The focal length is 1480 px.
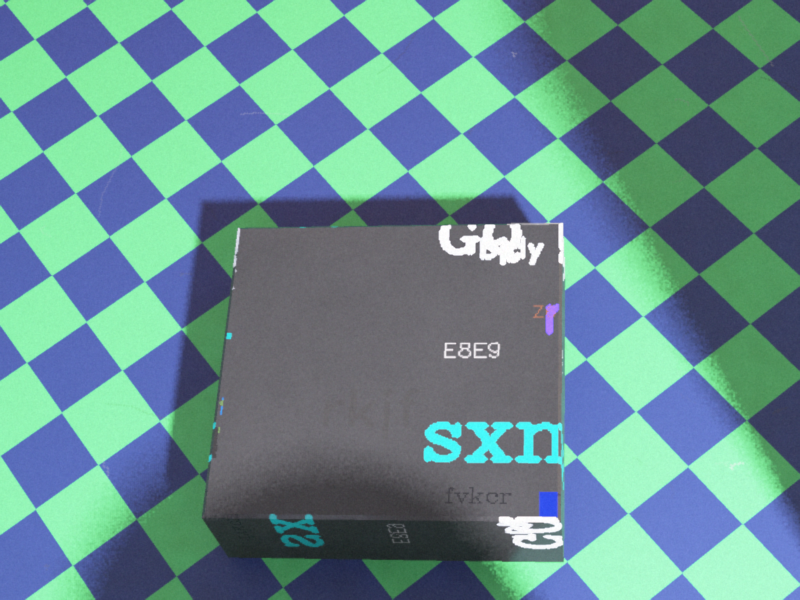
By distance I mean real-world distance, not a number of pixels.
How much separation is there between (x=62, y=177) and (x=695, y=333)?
0.184 meters

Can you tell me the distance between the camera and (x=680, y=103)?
413mm

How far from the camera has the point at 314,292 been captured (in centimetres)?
36.4

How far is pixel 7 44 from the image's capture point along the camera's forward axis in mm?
453

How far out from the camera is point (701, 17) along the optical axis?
0.426 m

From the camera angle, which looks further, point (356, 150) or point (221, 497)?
point (356, 150)

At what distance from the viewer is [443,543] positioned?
0.346 metres

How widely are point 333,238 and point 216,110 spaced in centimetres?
8.1

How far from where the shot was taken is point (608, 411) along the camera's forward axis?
0.371m

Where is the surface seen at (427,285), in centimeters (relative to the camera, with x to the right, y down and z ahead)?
(0.7, -0.4, 36.1)

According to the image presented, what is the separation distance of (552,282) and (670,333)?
0.041m

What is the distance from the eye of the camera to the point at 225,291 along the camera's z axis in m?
0.401

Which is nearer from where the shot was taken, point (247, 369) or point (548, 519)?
point (548, 519)

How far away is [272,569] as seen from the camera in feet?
1.187

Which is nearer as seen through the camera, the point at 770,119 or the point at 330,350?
the point at 330,350

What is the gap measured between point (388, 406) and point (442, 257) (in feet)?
0.136

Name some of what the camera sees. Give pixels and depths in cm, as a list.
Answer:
- box (392, 395): 34.8 cm

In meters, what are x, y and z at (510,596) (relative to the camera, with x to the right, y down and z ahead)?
(0.026, 0.070, 0.351)
